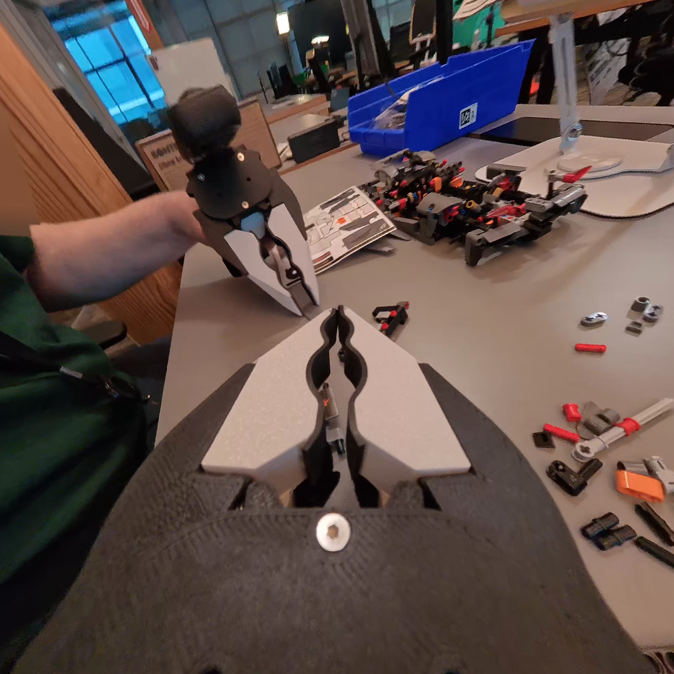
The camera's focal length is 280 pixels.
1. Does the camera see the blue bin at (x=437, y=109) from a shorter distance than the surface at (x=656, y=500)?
No.
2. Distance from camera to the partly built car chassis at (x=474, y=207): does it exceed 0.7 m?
No.
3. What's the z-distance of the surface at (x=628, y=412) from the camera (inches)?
Approx. 6.2 in.
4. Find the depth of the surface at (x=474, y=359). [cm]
Approx. 20.7 cm.
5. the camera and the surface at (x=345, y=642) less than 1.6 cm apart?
No.
